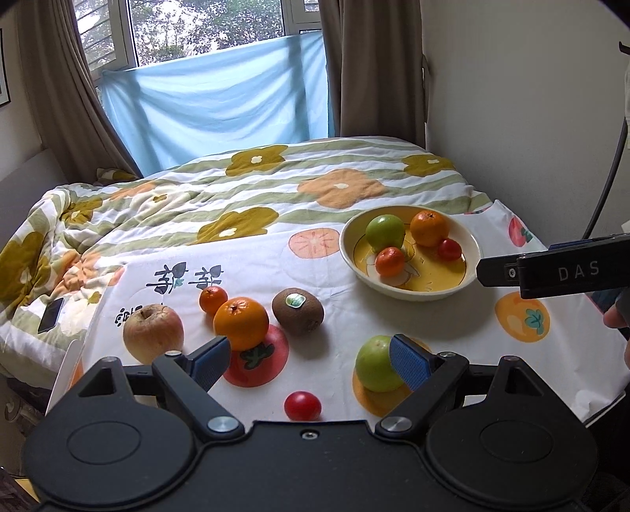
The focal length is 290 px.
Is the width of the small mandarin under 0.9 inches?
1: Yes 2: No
2: No
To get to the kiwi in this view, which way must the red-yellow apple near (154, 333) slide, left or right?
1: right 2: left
1: right
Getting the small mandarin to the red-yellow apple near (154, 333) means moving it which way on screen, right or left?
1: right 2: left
2: left
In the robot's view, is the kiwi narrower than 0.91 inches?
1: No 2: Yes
1: No
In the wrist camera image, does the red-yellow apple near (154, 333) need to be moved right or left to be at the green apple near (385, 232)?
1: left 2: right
2: right
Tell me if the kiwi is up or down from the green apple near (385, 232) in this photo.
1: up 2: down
2: down
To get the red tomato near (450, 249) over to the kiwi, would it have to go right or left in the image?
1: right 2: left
2: left
